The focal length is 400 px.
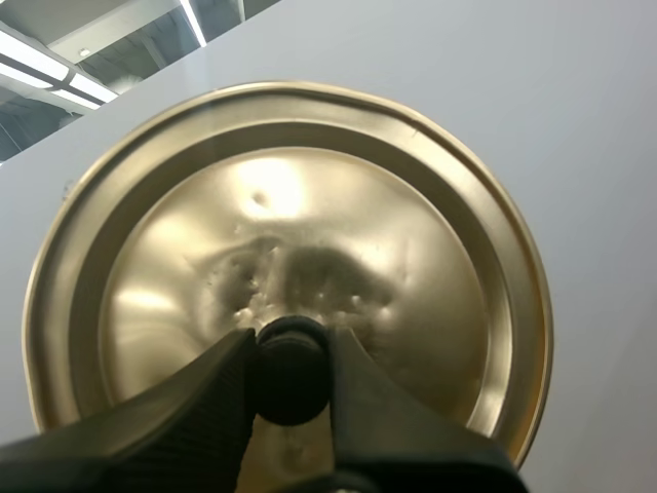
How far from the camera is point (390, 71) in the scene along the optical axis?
39.1 cm

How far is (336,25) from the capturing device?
1.273 feet

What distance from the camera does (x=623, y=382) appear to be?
17.74 inches

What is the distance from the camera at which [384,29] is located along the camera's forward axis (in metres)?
0.389

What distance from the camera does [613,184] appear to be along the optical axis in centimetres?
40.8

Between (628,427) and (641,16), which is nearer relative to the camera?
(641,16)

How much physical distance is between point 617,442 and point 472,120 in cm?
41.4

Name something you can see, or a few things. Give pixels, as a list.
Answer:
- lid (411, 257)

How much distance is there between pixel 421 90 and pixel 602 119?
18.6cm

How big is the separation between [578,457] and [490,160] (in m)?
0.363

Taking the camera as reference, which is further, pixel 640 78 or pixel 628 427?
pixel 628 427

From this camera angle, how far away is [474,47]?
0.392 metres

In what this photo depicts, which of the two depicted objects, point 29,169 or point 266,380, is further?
point 29,169

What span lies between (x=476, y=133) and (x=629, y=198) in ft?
0.587

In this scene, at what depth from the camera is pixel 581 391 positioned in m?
0.444

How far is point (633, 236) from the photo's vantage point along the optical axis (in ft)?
1.375

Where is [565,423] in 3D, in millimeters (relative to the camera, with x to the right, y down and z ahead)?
(261, 203, 449)

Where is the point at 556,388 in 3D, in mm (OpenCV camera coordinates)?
(246, 159, 439)
